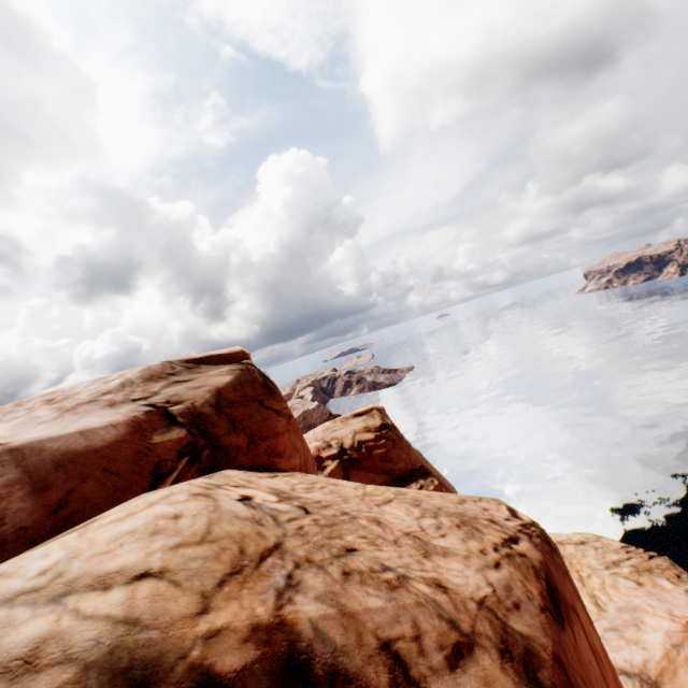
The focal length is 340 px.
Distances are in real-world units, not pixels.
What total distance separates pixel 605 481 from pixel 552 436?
14.1 m

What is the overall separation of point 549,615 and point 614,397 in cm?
7144

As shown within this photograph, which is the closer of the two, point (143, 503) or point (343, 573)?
point (343, 573)

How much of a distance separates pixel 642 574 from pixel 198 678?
1660cm

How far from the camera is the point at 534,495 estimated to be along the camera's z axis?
42.8 metres

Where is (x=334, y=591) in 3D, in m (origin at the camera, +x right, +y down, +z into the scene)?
(-0.11, 2.91, 4.04)

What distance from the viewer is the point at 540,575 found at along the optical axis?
6172 millimetres

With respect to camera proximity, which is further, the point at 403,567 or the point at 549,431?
the point at 549,431

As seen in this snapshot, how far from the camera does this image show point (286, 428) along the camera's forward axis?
1143 cm

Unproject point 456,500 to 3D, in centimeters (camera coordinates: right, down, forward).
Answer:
(290, 404, 888)

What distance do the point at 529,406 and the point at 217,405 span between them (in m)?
72.0

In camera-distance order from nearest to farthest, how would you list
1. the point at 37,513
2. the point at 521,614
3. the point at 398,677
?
the point at 398,677 < the point at 521,614 < the point at 37,513

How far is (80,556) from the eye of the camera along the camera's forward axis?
3.67m

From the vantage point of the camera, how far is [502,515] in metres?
8.48

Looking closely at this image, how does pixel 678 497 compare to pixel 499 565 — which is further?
pixel 678 497

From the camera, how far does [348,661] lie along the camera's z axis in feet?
10.6

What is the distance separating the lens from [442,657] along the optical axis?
3684 millimetres

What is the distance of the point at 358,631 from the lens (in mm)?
3572

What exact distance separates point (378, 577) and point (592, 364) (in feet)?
310

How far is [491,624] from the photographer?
14.6ft

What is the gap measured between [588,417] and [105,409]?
6764cm

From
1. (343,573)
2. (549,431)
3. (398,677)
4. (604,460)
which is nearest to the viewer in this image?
(398,677)

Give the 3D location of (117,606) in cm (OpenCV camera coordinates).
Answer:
(-197, 229, 300)
